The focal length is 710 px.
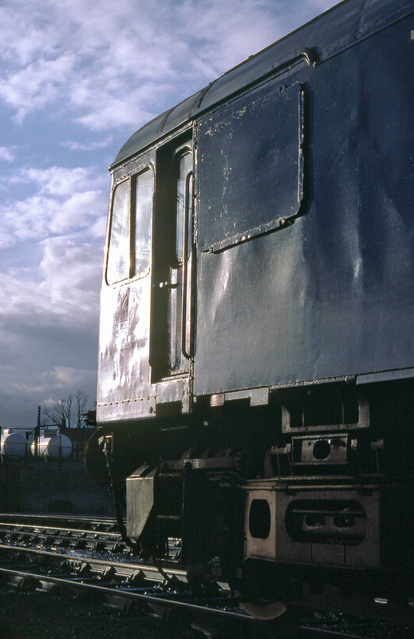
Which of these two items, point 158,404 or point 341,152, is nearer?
point 341,152

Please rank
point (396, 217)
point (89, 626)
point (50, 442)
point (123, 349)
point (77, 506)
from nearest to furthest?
point (396, 217) < point (89, 626) < point (123, 349) < point (77, 506) < point (50, 442)

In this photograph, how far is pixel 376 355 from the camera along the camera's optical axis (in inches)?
154

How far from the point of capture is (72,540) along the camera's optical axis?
36.2 feet

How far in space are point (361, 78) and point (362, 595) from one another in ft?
10.1

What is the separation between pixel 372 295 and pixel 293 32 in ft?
8.04

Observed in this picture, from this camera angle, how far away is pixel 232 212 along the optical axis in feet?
17.3

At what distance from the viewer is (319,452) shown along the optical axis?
4.38 m

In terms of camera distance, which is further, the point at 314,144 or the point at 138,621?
the point at 138,621

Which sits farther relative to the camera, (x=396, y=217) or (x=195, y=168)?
(x=195, y=168)

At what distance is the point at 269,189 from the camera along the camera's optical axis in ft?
16.1

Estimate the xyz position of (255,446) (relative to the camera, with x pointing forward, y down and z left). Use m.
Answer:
(5.13, 0.91, -0.35)

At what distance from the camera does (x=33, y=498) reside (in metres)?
28.7

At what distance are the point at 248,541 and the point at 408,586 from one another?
3.76ft

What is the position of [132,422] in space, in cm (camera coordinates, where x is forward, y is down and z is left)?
(640, 92, 66)

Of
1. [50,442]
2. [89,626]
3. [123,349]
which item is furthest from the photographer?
[50,442]

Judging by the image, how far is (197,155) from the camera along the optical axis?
586cm

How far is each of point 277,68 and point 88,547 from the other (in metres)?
7.81

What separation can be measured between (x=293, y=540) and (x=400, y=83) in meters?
2.77

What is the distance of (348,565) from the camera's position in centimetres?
398

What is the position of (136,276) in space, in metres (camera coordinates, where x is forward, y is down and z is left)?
(6.48, -0.39, 0.64)

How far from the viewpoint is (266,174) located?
16.3ft

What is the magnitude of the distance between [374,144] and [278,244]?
0.93 m
